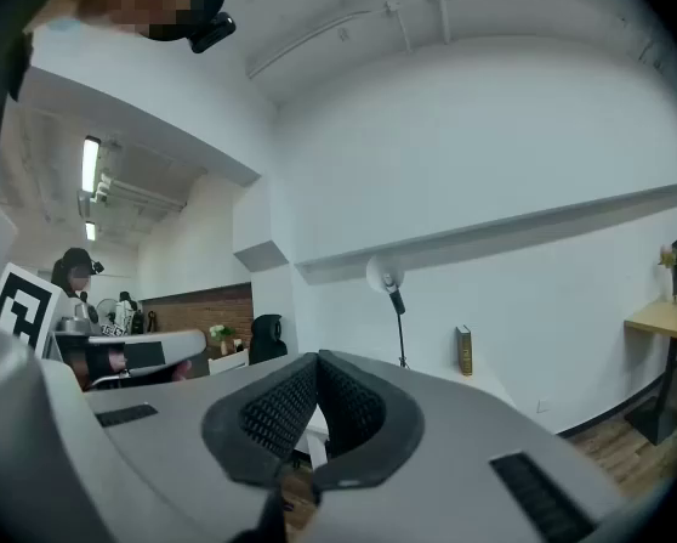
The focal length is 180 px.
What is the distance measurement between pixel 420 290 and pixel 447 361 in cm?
44.0

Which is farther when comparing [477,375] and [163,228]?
[163,228]

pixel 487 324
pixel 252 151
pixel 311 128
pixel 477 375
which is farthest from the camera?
pixel 311 128

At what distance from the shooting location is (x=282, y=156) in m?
1.37

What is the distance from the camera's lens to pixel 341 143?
113.8 centimetres

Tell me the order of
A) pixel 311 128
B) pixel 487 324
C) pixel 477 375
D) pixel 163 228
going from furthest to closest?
pixel 163 228, pixel 311 128, pixel 487 324, pixel 477 375

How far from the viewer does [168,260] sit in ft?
8.11

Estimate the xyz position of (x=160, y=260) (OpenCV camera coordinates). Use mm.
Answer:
(-3505, -175, 2694)

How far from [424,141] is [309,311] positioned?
133.6 cm

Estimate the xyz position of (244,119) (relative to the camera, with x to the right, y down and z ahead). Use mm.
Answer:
(-717, -1187, 1058)

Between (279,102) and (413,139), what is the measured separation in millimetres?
1522

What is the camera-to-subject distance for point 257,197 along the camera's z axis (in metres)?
1.18

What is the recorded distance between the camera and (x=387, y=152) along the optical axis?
39.39 inches

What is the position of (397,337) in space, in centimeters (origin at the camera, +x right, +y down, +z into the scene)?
(35.7, 39.6, 106.5)

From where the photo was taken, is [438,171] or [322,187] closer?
[438,171]

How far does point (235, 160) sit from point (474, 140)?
58.75 inches

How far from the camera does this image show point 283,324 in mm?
1171

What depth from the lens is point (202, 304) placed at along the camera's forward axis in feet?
6.71

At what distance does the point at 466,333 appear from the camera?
779 mm

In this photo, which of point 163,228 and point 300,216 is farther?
point 163,228

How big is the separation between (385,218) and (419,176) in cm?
30.9

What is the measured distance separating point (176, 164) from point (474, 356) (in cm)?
395.7

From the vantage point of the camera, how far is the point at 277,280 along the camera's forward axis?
122.8cm
